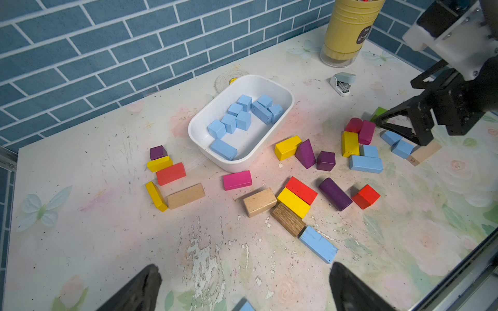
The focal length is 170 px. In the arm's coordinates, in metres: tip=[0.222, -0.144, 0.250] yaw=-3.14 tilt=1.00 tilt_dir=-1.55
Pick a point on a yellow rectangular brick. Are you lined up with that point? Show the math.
Yellow rectangular brick: pixel (288, 198)
Spot straight below the gripper: (247, 272)
Offset right in the picture: about 0.081 m
Offset up in the picture: about 0.118 m
Picture right, in the arm's axes = (cos(yaw), sin(yaw)) = (cos(-3.14), sin(-3.14)) = (-1.000, -0.002)
Picture up, in the arm's axes = (-sin(yaw), cos(yaw)) = (0.002, -1.000)
Move = offset right * picture right + offset up * picture up = 0.081 * (-1.000, -0.002) + 0.118 * (0.002, -1.000) = (-0.081, -0.118) m
New position = tip + move = (0.222, -0.144) + (-0.081, -0.118) = (0.141, -0.262) m
Distance to move = sqrt((-0.081)^2 + (-0.118)^2) = 0.143 m
Lined up (within 0.02 m)? 0.143 >= 0.02, so no
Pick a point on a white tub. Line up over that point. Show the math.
White tub: pixel (253, 85)
Spot straight below the gripper: (247, 272)
Offset right in the picture: about 0.020 m
Offset up in the picture: about 0.388 m
Picture right, in the arm's axes = (cos(yaw), sin(yaw)) = (cos(-3.14), sin(-3.14)) = (-1.000, -0.002)
Picture up, in the arm's axes = (-sin(yaw), cos(yaw)) = (0.002, -1.000)
Move = offset right * picture right + offset up * picture up = 0.020 * (-1.000, -0.002) + 0.388 * (0.002, -1.000) = (-0.019, -0.388) m
New position = tip + move = (0.222, -0.144) + (-0.019, -0.388) = (0.203, -0.532) m
Distance to move = sqrt((-0.019)^2 + (-0.388)^2) = 0.388 m
Lined up to begin with (within 0.02 m)? 0.388 >= 0.02, so no
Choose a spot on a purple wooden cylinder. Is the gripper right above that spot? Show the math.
Purple wooden cylinder: pixel (334, 193)
Spot straight below the gripper: (247, 272)
Offset right in the picture: about 0.168 m
Offset up in the picture: about 0.121 m
Picture right, in the arm's axes = (cos(yaw), sin(yaw)) = (cos(-3.14), sin(-3.14)) = (-1.000, -0.002)
Picture up, in the arm's axes = (-sin(yaw), cos(yaw)) = (0.002, -1.000)
Move = offset right * picture right + offset up * picture up = 0.168 * (-1.000, -0.002) + 0.121 * (0.002, -1.000) = (-0.168, -0.121) m
New position = tip + move = (0.222, -0.144) + (-0.168, -0.121) = (0.054, -0.265) m
Distance to move = sqrt((-0.168)^2 + (-0.121)^2) = 0.207 m
Lined up (within 0.02 m)? 0.207 >= 0.02, so no
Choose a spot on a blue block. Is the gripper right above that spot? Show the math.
Blue block: pixel (322, 247)
Spot straight below the gripper: (247, 272)
Offset right in the picture: about 0.130 m
Offset up in the picture: about 0.034 m
Picture right, in the arm's axes = (cos(yaw), sin(yaw)) = (cos(-3.14), sin(-3.14)) = (-1.000, -0.002)
Picture up, in the arm's axes = (-sin(yaw), cos(yaw)) = (0.002, -1.000)
Move = offset right * picture right + offset up * picture up = 0.130 * (-1.000, -0.002) + 0.034 * (0.002, -1.000) = (-0.130, -0.034) m
New position = tip + move = (0.222, -0.144) + (-0.130, -0.034) = (0.092, -0.178) m
Distance to move = sqrt((-0.130)^2 + (-0.034)^2) = 0.134 m
Lined up (within 0.02 m)? 0.134 >= 0.02, so no
